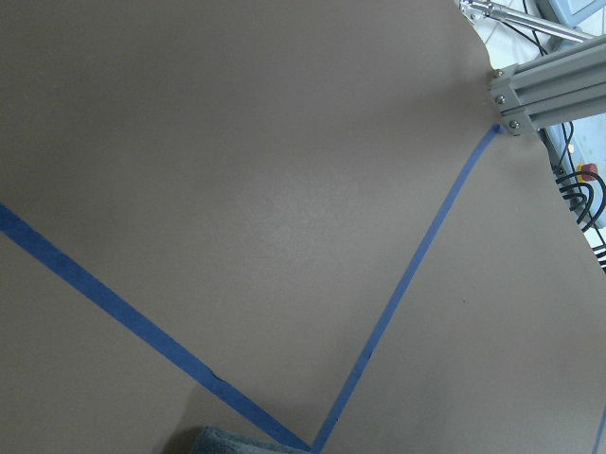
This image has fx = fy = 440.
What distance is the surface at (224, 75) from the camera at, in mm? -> Looks like 280 mm.
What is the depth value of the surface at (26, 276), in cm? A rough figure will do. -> Around 21 cm.
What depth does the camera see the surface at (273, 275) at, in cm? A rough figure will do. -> Approximately 29 cm.
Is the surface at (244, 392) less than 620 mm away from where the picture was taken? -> Yep
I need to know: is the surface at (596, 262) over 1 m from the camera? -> Nope
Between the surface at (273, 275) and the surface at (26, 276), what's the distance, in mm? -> I get 139 mm.
